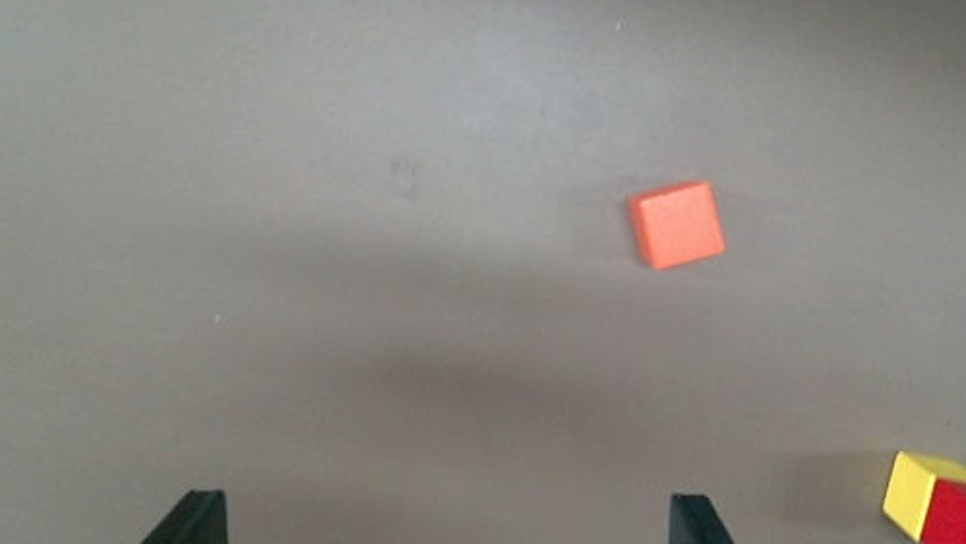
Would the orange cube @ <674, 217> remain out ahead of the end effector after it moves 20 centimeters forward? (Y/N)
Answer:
Y
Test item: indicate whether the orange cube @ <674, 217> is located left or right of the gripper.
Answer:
Confirmed: right.
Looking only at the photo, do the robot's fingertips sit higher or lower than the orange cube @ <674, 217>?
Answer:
In the photo, the robot's fingertips appear lower than the orange cube @ <674, 217>.
